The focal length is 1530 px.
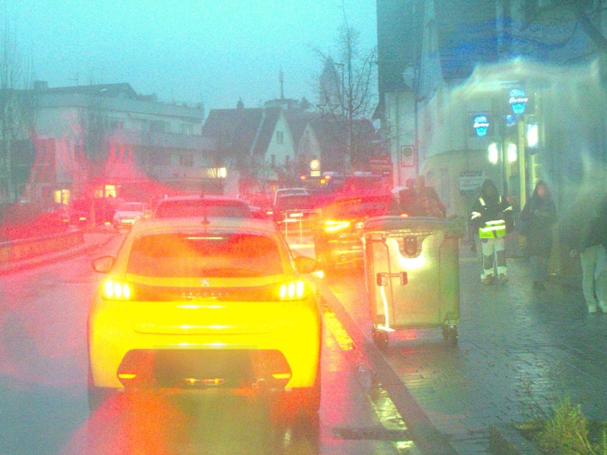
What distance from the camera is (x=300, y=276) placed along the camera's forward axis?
1076 cm

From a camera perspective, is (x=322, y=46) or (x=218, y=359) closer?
(x=218, y=359)

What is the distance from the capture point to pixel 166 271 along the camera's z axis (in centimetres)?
1056

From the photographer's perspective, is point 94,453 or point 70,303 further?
point 70,303

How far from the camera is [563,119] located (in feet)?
91.7

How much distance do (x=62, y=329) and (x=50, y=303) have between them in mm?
255

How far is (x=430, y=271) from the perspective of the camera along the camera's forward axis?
50.5 ft

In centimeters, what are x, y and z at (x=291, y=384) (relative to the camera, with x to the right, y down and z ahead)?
(-8, 108, 1053)

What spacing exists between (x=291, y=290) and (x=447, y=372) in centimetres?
305

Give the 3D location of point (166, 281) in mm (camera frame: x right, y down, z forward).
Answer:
(-948, 373, 10568)

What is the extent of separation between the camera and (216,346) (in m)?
10.5

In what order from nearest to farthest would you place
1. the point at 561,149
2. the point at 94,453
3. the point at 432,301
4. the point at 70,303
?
the point at 94,453 → the point at 70,303 → the point at 432,301 → the point at 561,149

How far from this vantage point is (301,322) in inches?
419

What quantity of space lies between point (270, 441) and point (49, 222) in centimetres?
3686

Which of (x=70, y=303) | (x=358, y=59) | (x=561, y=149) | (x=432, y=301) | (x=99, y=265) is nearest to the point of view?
(x=70, y=303)

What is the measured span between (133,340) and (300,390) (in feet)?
3.94

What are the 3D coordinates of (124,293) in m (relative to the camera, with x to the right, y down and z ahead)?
(-1.25, 0.46, 10.64)

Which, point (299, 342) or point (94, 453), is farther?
point (299, 342)

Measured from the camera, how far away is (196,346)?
34.4 feet

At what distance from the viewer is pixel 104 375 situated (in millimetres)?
10508

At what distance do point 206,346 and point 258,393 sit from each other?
481 mm

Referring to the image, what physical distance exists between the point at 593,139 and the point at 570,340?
1203 centimetres

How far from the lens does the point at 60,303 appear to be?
407 inches
